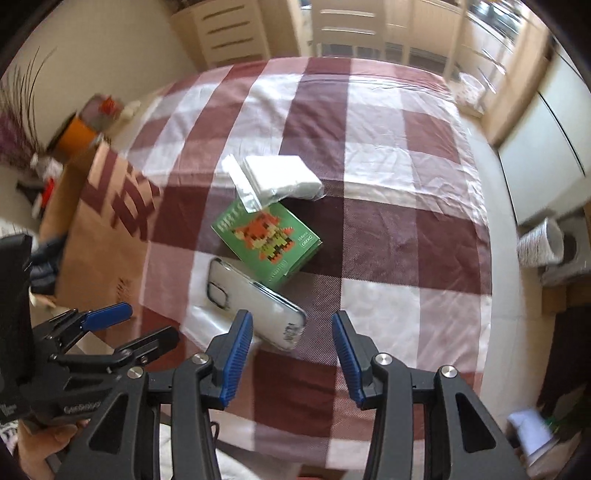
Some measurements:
I need to know which of pixel (x=202, y=240) and pixel (x=188, y=136) is farther from the camera.
Answer: pixel (x=188, y=136)
I need to know which of pixel (x=206, y=187) and pixel (x=414, y=158) is farther from the camera.
Answer: pixel (x=206, y=187)
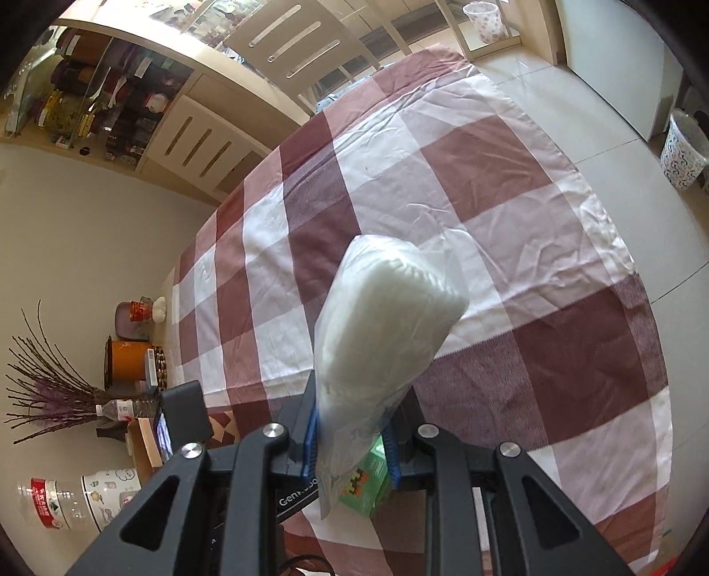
I need to know which of pixel (x=213, y=345) and pixel (x=487, y=472) is farther from the camera.
Answer: pixel (x=213, y=345)
I need to know which of pixel (x=350, y=387) and pixel (x=280, y=248) is farther from the camera.
Answer: pixel (x=280, y=248)
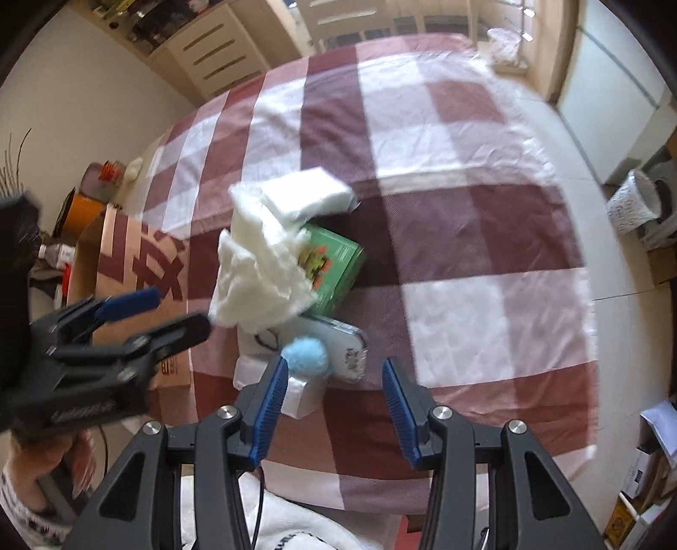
I need to know which of pixel (x=167, y=399) and pixel (x=278, y=500) is farther from the camera.
Answer: pixel (x=167, y=399)
I need to know which of pixel (x=269, y=128) and pixel (x=177, y=111) is farther from the camera.
Answer: pixel (x=177, y=111)
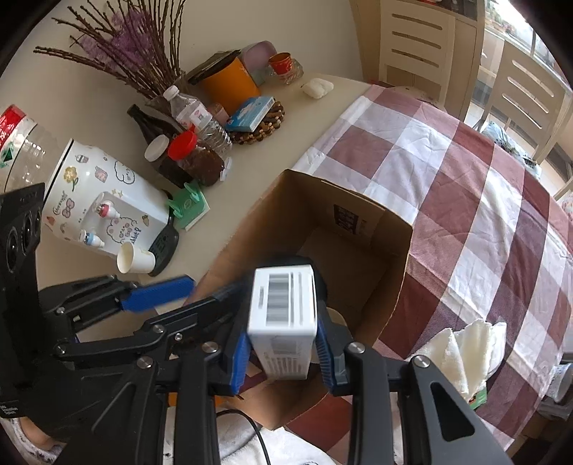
I need to know which of pixel (x=424, y=287) and pixel (x=168, y=247) is farther from the camera.
Answer: pixel (x=168, y=247)
I need to know which of pixel (x=271, y=386) and pixel (x=292, y=102) is farther from the camera.
Answer: pixel (x=292, y=102)
